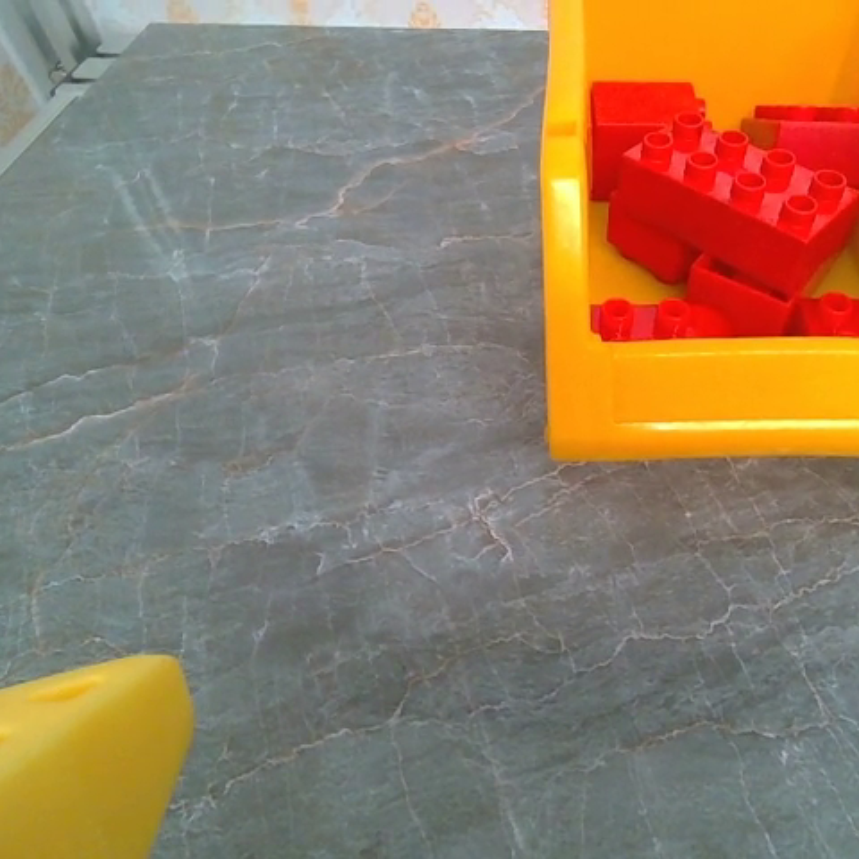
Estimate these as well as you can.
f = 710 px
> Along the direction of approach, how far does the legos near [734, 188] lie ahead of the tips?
approximately 14.2cm
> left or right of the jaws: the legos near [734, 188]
right
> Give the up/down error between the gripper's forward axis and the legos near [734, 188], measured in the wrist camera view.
4.7cm up
